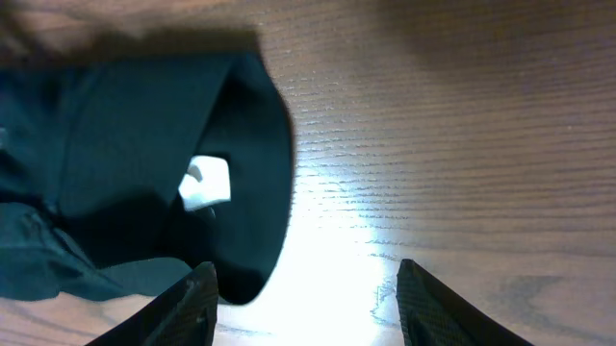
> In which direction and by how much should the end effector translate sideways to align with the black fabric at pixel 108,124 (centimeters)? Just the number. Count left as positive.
12.9
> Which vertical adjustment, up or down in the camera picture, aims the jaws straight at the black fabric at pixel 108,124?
up
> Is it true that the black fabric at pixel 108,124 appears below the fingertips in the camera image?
no
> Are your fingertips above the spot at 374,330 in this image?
yes
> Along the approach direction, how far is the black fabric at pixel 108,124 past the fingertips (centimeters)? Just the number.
12.3
